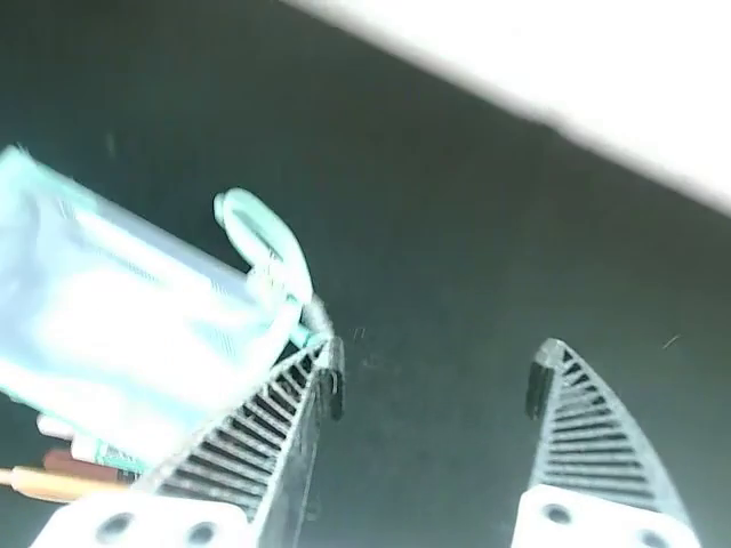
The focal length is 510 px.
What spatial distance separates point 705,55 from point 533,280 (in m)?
0.230

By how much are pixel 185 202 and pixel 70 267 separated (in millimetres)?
82

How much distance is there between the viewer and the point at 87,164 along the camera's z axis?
0.352 m

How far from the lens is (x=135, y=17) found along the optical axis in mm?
403

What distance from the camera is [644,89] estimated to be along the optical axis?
1.445 ft

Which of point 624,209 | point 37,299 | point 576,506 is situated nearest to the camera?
point 576,506

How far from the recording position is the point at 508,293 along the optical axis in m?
0.375

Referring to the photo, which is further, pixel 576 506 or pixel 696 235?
pixel 696 235

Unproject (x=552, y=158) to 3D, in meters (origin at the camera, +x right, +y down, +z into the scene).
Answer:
(0.144, -0.096, 0.427)

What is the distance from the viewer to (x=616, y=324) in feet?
1.252

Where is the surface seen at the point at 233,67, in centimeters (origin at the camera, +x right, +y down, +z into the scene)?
(-11.2, -16.1, 40.2)

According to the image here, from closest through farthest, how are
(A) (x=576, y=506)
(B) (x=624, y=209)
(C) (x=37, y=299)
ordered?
(A) (x=576, y=506), (C) (x=37, y=299), (B) (x=624, y=209)

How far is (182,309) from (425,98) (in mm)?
254

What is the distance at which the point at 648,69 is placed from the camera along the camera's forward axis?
0.429 metres

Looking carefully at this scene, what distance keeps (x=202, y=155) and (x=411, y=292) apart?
17.9 cm

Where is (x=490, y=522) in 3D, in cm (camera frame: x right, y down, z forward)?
(7.0, 15.4, 32.0)

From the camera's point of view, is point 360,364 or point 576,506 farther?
point 360,364

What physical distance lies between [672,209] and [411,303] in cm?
24.3

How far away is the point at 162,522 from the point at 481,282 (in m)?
0.321

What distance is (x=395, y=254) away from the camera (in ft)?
1.216

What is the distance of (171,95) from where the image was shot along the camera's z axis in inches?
15.09

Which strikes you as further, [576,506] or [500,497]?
[500,497]

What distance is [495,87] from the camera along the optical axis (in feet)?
1.448
